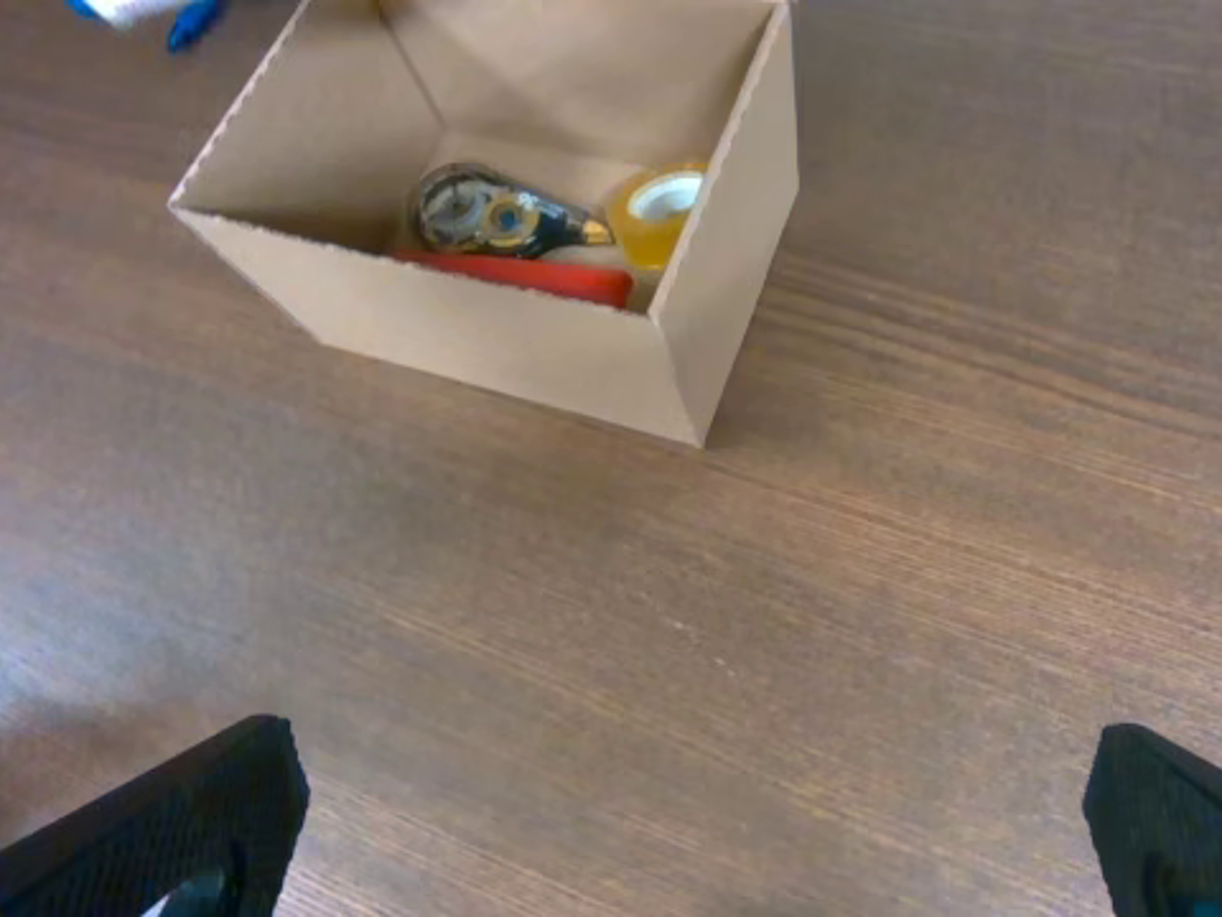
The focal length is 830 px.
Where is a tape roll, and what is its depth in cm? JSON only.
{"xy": [650, 202], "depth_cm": 36.3}
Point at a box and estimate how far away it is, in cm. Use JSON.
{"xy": [571, 90], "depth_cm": 36.3}
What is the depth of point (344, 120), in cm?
35.3
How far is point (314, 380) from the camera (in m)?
0.379
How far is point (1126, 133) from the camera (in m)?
0.365
